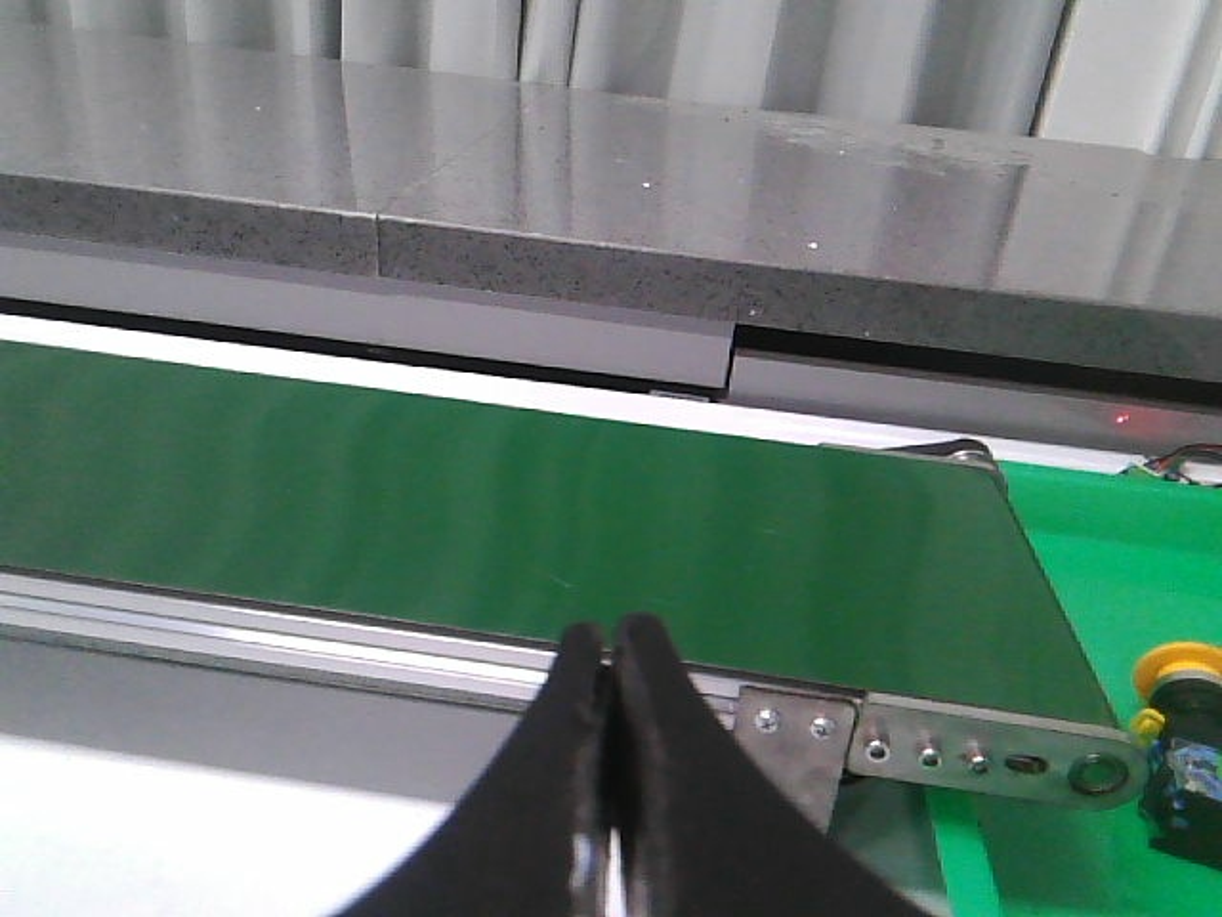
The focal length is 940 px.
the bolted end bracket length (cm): 8.1
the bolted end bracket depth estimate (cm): 27.0
